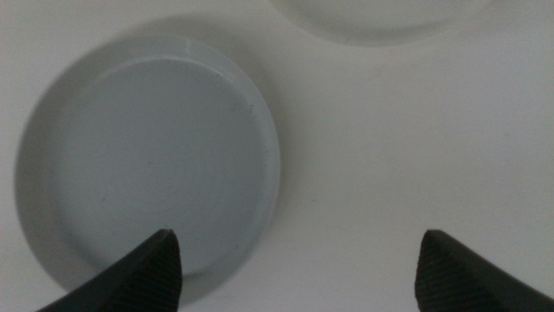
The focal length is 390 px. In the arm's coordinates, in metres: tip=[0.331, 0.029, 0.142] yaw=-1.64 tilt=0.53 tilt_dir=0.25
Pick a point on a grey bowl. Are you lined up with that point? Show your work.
Grey bowl: at (148, 165)
Spot straight below the gripper: (326, 236)
Offset right in the picture ~ -0.123 m
Offset up in the picture ~ 0.047 m
Picture right, in the arm's axes = (cos(yaw), sin(yaw)) = (cos(-1.64), sin(-1.64)) = (-0.069, -0.998)
Picture up, in the arm's axes = (-sin(yaw), cos(yaw)) = (0.998, -0.069)
Move = offset right * picture right + offset up * picture up = -0.123 * (-0.069, -0.998) + 0.047 * (0.998, -0.069) = (0.055, 0.120) m
New position = tip + move = (0.331, 0.029) + (0.055, 0.120) = (0.386, 0.149) m
Distance to move = sqrt(0.055**2 + 0.120**2) = 0.132 m
Lined up (within 0.02 m)? 0.132 >= 0.02, so no
